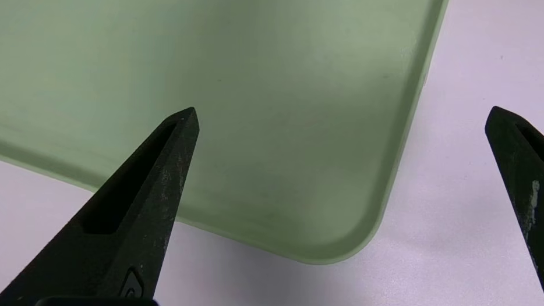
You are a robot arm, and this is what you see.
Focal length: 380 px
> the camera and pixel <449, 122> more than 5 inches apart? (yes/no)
Yes
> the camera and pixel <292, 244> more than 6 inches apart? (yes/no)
Yes
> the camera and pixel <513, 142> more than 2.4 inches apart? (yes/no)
Yes
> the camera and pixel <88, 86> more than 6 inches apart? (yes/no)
Yes
